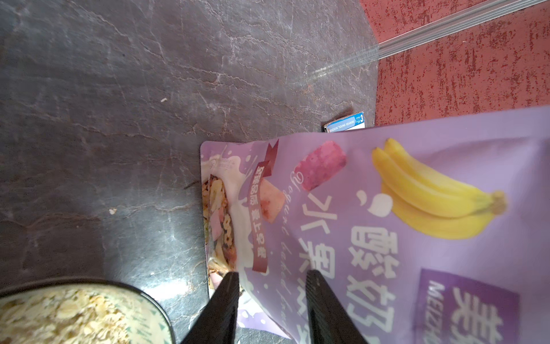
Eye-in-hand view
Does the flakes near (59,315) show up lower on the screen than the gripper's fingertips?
Yes.
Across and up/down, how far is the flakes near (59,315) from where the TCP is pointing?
Left by 104 millimetres, down by 14 millimetres.
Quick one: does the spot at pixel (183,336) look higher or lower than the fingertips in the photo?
Lower.
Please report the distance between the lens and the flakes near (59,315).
94 millimetres.
